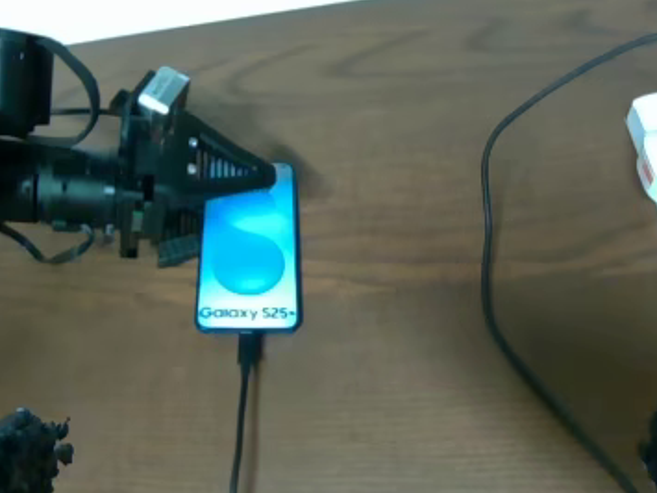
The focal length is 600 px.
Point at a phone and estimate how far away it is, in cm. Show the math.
Location: (248, 277)
Edge pixels: (202, 247), (297, 247)
Size in pixels = 297 - 202 = 95 px
Real size ≈ 7.4 cm
Distance from the camera = focal length * real size / size in pixels = 600 * 7.4 / 95 = 46.7 cm
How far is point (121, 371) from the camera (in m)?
0.457
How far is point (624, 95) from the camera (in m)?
0.508
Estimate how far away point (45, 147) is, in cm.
40.1
